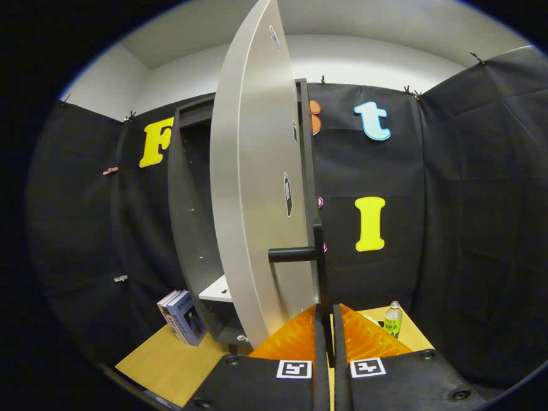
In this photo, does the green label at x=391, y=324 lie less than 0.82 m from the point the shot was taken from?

yep

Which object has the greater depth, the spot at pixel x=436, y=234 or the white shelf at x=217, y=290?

The spot at pixel x=436, y=234, by depth.

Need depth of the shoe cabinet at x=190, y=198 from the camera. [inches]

The depth is 22 in.

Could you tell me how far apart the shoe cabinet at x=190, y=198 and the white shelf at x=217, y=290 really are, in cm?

I'd say 30 cm.

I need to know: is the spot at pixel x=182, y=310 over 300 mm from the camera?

yep

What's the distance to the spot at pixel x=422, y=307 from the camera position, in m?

Close to 0.85 m.

